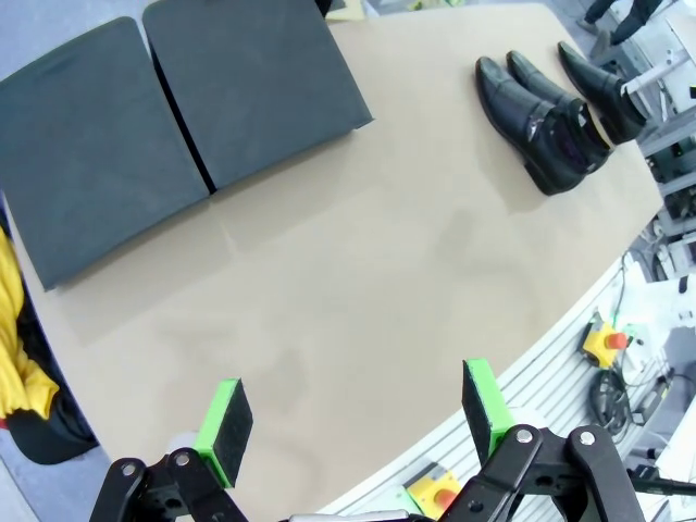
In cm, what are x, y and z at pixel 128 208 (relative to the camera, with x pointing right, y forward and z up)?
(-23.1, 36.5, 6.1)

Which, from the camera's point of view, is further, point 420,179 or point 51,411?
point 51,411

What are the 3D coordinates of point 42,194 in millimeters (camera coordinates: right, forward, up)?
(-324, 322, 77)

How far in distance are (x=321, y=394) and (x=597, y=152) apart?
57.6 centimetres

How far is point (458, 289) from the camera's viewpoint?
0.536 metres

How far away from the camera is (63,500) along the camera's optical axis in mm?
1002

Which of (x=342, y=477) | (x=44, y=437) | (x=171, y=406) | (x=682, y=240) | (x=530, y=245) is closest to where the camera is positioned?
(x=171, y=406)

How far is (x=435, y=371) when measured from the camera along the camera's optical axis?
505 millimetres

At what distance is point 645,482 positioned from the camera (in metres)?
0.674

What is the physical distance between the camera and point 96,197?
349mm

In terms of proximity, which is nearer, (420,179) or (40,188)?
(40,188)

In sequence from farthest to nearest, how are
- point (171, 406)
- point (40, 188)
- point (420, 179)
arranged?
point (420, 179) > point (171, 406) > point (40, 188)

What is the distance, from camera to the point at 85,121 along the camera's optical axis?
13.20 inches

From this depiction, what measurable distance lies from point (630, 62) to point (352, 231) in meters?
2.417

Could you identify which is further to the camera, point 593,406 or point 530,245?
point 593,406

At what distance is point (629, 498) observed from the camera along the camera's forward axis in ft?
0.204

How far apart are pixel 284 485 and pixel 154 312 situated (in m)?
0.256

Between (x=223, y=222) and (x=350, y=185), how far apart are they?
0.172 m

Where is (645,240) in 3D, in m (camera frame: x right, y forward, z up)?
(1.934, 2.076, 0.171)

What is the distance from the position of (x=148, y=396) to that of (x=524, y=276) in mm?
551

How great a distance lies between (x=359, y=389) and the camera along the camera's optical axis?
0.471 meters

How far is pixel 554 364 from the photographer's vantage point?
0.736 meters

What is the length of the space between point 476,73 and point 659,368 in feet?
3.033
